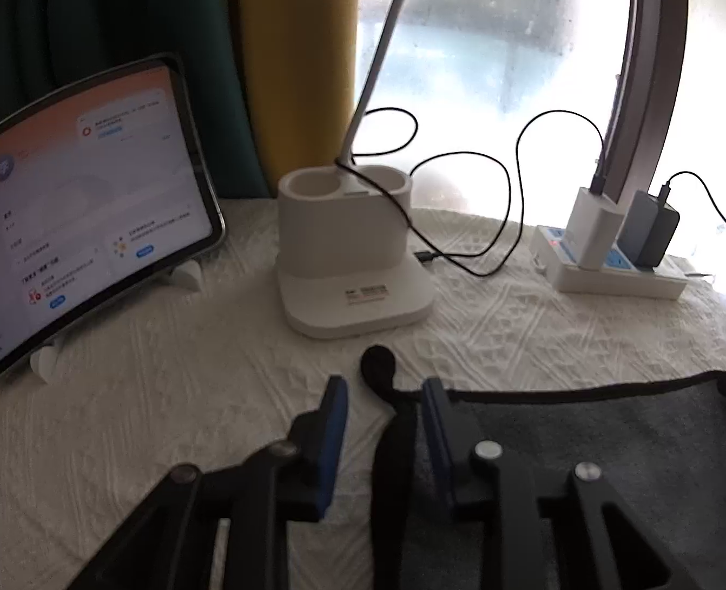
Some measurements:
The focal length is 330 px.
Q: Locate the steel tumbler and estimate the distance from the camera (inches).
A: No steel tumbler in view, so I can't say.
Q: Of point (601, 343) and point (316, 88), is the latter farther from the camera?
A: Yes
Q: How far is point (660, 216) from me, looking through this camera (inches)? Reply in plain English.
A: Along the camera's viewing axis, point (660, 216) is 7.9 inches out.
